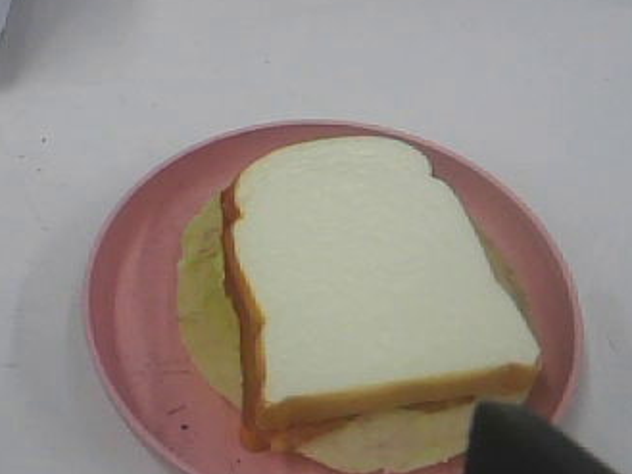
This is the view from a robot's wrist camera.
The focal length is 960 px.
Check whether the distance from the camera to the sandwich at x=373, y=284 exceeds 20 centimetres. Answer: yes
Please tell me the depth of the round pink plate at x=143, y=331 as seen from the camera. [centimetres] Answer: Somewhere near 41.0 centimetres.
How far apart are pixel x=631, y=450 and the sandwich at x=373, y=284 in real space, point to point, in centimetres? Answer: Just about 12.3 centimetres.
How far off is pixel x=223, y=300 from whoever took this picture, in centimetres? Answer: Maybe 40.3 centimetres.
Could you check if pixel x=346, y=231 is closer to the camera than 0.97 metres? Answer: yes
